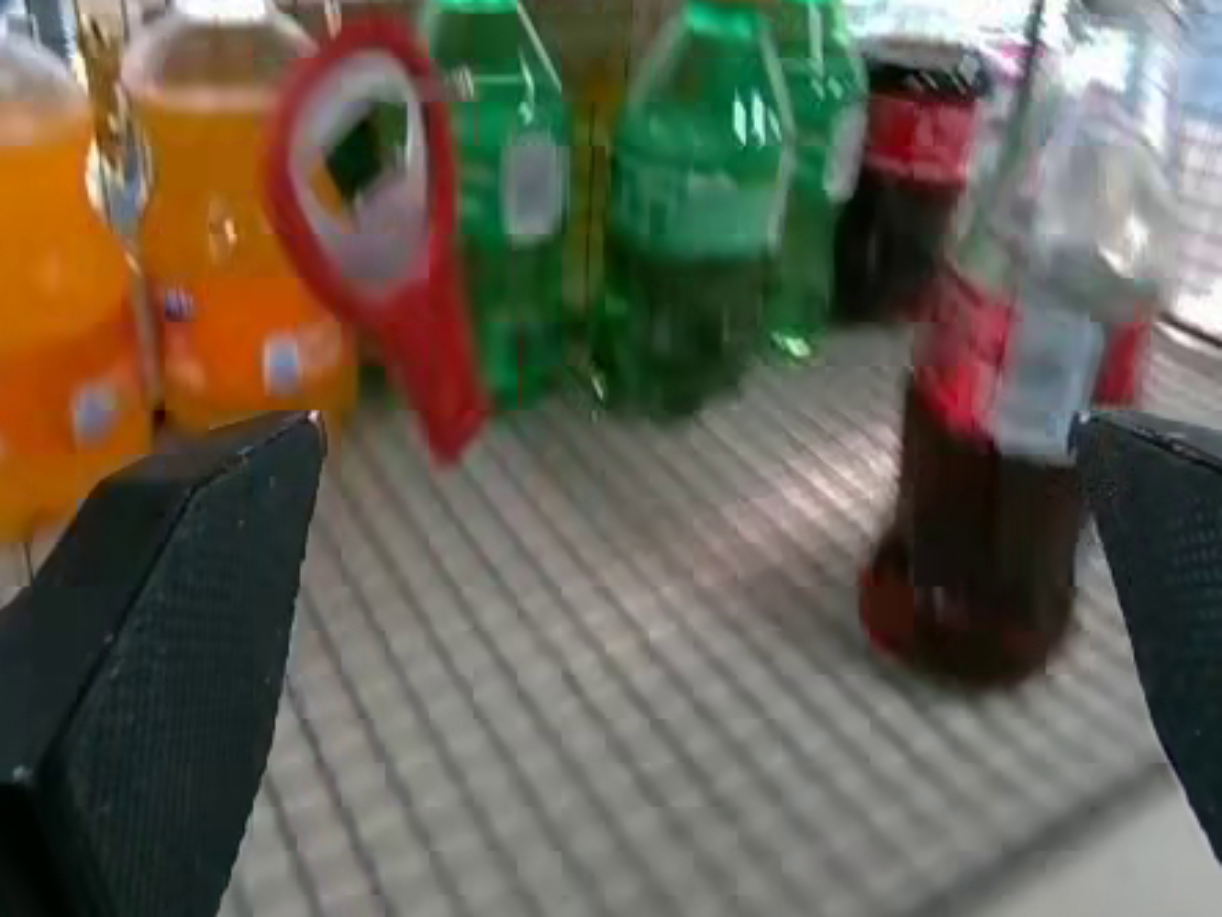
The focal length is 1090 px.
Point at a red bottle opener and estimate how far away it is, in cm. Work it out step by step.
Pixel: (370, 249)
Edge pixels: (289, 253), (456, 233)
Size in the image = √((456 − 289)² + (253 − 233)²) = 168 px
True size ≈ 3.3 cm
Depth = focal length × true size / size in the image = 1090 × 3.3 / 168 = 21.4 cm
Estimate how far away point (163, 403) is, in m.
0.331
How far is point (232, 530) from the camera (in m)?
0.080
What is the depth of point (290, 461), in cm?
9.4
